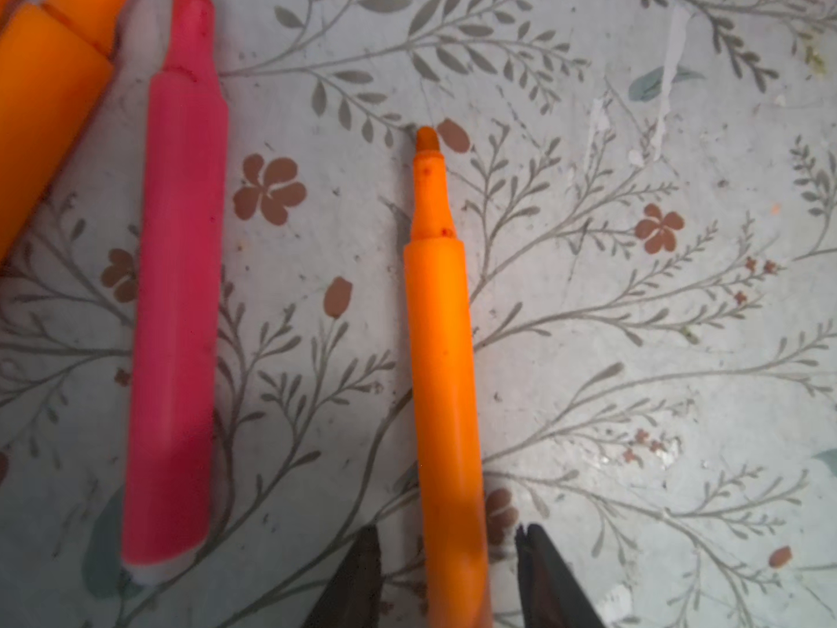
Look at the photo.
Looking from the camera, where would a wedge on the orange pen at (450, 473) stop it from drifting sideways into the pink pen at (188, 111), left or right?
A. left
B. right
A.
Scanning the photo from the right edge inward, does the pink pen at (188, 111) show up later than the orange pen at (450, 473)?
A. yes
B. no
A.
